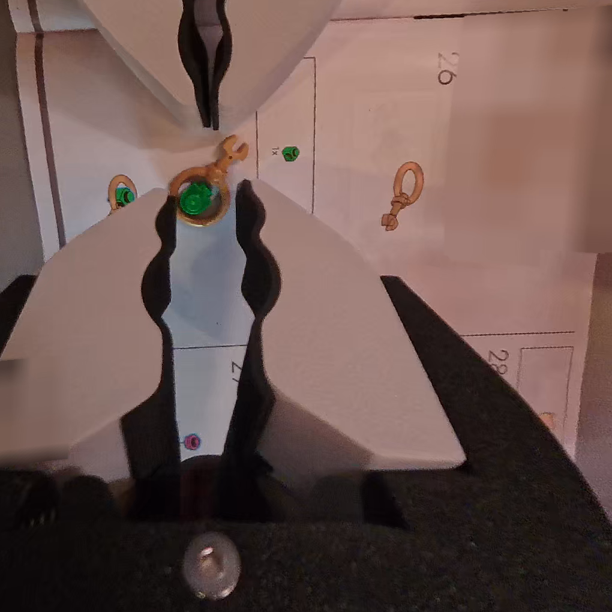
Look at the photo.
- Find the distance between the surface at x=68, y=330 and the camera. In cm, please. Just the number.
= 7.6
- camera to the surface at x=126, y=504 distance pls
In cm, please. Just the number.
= 16.2
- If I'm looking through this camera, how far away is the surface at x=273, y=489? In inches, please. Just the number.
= 6.6
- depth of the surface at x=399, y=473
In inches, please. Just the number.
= 2.7
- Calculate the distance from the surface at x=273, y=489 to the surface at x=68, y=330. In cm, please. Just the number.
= 11.0
